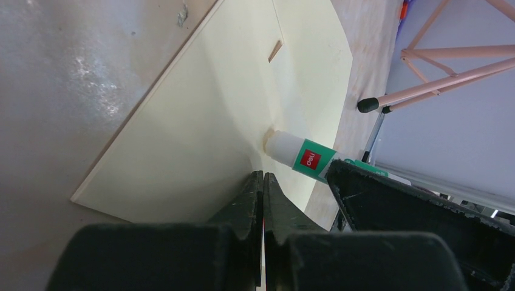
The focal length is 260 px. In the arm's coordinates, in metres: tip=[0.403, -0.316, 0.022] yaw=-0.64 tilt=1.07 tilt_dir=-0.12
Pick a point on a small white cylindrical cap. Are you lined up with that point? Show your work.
Small white cylindrical cap: pixel (283, 145)
Going straight down, the gripper lands at: (261, 179)
Gap right in the picture ~ 0.011 m
Gap up in the picture ~ 0.019 m
Picture right, in the arm's axes = (cos(yaw), sin(yaw)) = (cos(-0.64), sin(-0.64)) = (0.802, -0.597)
Picture up, in the arm's axes = (-sin(yaw), cos(yaw)) = (0.597, 0.802)
Move = gap right * picture right + gap up * picture up = 0.011 * (0.802, -0.597) + 0.019 * (0.597, 0.802) = (0.020, 0.009) m
Target = tip + move = (0.403, -0.316) + (0.020, 0.009) = (0.423, -0.307) m
Length of the move = sqrt(0.020**2 + 0.009**2) = 0.022 m
Lined up (within 0.02 m)? 0.022 >= 0.02, so no
